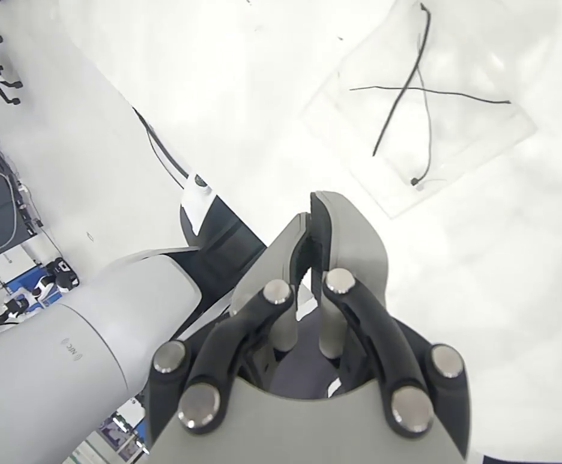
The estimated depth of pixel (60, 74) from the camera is 6.5 ft.
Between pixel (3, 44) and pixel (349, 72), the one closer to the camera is pixel (349, 72).
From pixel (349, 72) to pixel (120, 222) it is 8.6 ft.
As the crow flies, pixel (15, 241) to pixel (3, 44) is 8.1 ft.
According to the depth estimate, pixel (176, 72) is 0.9 ft from the camera.
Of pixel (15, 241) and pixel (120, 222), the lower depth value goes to pixel (120, 222).
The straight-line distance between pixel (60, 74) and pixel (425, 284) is 9.0 ft.
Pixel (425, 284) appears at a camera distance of 0.8 ft.
